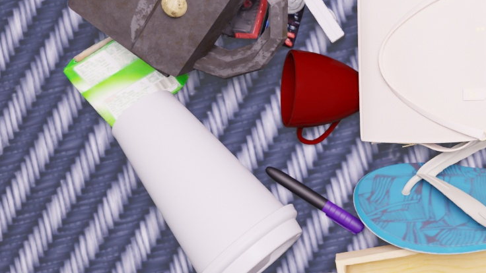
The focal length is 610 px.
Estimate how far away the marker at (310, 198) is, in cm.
70.8
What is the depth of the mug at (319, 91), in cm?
68.7
